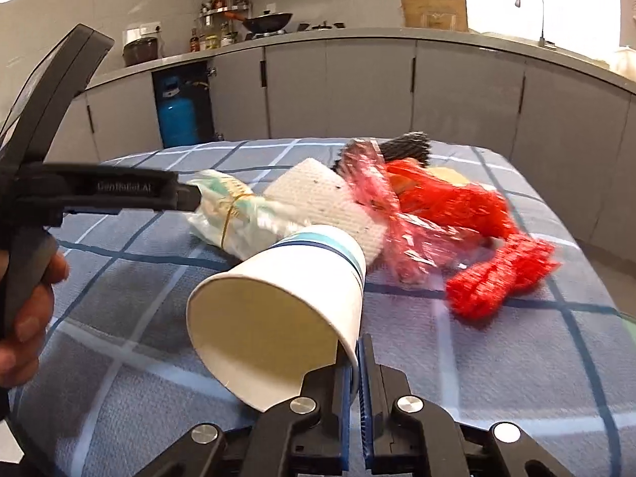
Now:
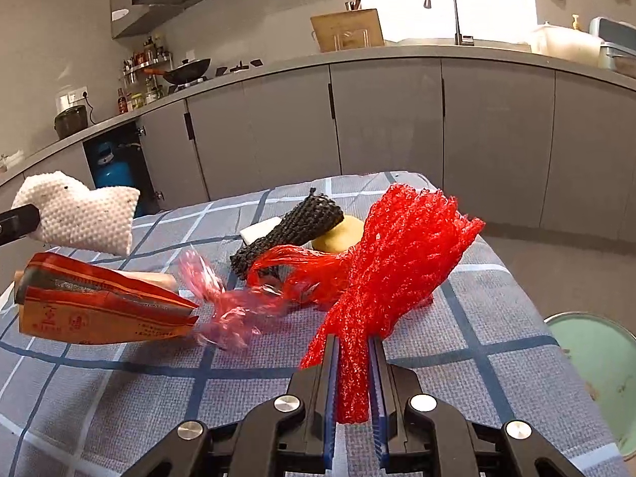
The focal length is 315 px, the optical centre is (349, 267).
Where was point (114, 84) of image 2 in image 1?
[189, 23]
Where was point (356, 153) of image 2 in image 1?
[427, 130]
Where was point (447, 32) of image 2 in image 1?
[531, 34]
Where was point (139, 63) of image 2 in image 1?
[217, 8]
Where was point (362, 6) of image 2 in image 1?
out of view
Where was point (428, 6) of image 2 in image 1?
[518, 5]
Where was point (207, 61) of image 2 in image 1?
[289, 15]
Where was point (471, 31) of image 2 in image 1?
[554, 38]
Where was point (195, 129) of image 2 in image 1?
[268, 78]
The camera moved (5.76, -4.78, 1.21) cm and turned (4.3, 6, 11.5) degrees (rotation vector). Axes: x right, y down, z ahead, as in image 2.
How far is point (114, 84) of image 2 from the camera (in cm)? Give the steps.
In image 1: (189, 23)
Lens distortion: too large to triangulate
Depth by eye ≈ 154.1 cm
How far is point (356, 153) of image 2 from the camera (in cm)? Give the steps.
In image 1: (427, 130)
Lens distortion: too large to triangulate
Depth by eye ≈ 122.2 cm
